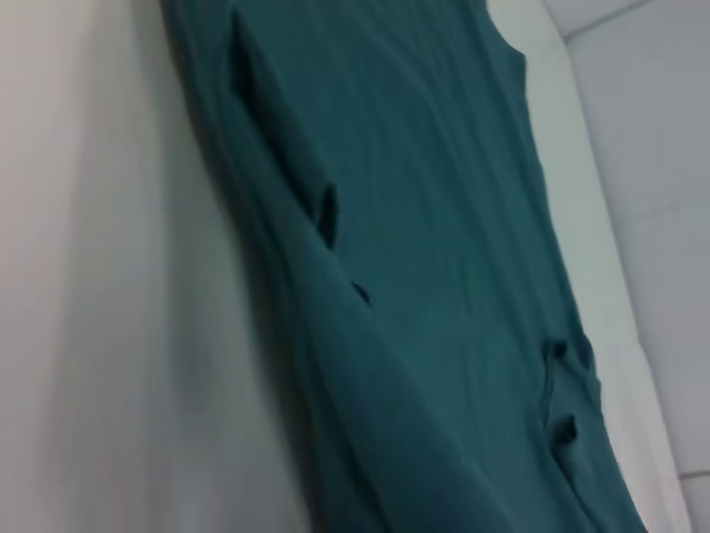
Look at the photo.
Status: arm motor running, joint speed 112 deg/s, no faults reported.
**Question:** Estimate the depth separation of the spot at <282, 394> relative to the spot at <130, 398>. Reply in plain English.
**Answer:** Along the optical axis, the spot at <282, 394> is offset behind the spot at <130, 398> by 2.2in.

**Question:** distance the point @ <445, 222> and the spot at <69, 166>
Reply in plain English.
**Answer:** The distance of the point @ <445, 222> from the spot at <69, 166> is about 11.0in.

**Question:** Which is nearer to us in this shot, the spot at <36, 265> or the spot at <706, 98>? Reply in plain English.
**Answer:** Between the spot at <36, 265> and the spot at <706, 98>, the lens is nearest to the spot at <36, 265>.

**Question:** So how far is the spot at <706, 98> from the spot at <525, 250>? Reply in plain English.
**Answer:** The spot at <525, 250> lies at a distance from the spot at <706, 98> of about 25.9in.

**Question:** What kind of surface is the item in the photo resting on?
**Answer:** It is resting on a smooth, pale, off-white surface.

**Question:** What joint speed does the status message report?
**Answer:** The status message reports a joint speed of 112 deg/s.

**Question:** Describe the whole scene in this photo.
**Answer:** A piece of dark teal fabric with several folds and creases lies diagonally across a smooth, pale surface. Past the edge of that surface, a light grey area with thin lines, possibly a tiled floor, is visible at the right. The picture is somewhat blurry.

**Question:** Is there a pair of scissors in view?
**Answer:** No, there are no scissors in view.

